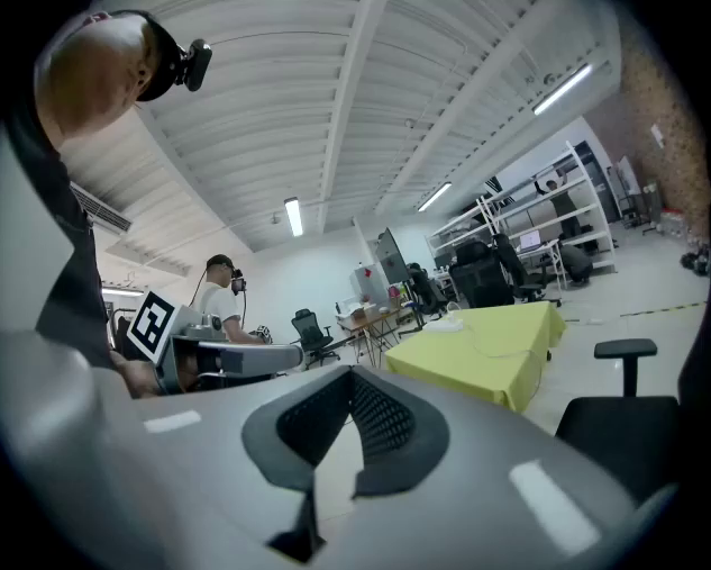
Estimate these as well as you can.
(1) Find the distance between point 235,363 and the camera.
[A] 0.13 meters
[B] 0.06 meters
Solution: A
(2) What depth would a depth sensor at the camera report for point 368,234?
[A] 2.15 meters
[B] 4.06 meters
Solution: B
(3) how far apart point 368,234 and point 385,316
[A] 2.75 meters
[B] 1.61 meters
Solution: A
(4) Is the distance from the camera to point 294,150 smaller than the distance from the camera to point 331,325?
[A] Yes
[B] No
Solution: A
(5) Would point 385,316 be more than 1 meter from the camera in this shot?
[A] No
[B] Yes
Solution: B
